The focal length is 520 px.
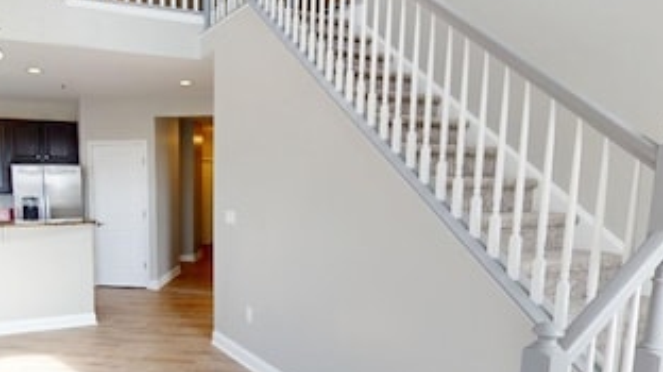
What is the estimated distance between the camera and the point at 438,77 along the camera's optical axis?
385 cm

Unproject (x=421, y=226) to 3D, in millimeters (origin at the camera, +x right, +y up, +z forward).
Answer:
(370, -195, 2494)

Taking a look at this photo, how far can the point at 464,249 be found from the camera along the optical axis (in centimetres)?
233

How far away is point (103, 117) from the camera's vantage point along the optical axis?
6374mm

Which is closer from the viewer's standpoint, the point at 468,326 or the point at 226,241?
the point at 468,326

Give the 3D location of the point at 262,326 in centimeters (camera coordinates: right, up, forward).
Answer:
(-52, -102, 369)

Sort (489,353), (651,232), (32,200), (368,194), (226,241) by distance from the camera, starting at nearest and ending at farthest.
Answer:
(651,232) → (489,353) → (368,194) → (226,241) → (32,200)

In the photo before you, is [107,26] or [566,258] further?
[107,26]

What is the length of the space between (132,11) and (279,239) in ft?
7.84

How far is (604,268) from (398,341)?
1.01 m

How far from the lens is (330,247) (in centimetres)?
303

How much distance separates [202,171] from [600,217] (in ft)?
29.1

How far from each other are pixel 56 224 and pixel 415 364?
352cm

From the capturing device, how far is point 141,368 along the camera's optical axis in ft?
11.8

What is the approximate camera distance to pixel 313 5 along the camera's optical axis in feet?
11.3

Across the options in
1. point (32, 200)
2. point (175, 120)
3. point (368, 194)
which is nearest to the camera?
point (368, 194)

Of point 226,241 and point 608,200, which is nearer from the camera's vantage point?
point 608,200

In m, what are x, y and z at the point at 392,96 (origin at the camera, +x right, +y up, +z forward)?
(0.32, 0.52, 3.48)

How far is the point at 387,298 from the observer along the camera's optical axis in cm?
266

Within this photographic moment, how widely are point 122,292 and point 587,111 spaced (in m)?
5.63

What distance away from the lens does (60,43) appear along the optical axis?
3.98 meters

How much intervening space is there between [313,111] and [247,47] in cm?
102

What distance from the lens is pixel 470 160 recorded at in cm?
320
